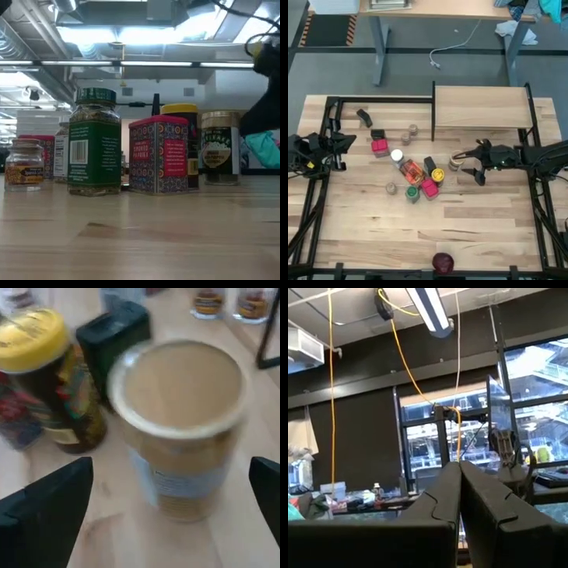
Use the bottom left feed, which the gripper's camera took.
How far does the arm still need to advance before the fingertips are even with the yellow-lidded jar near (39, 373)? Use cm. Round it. 5 centimetres
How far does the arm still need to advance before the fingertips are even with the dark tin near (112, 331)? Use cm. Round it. 11 centimetres
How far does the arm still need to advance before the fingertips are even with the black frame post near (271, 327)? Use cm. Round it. 14 centimetres
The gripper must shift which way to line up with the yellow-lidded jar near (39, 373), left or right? Left
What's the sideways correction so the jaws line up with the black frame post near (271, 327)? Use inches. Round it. Right 4 inches
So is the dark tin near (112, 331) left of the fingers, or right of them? Left
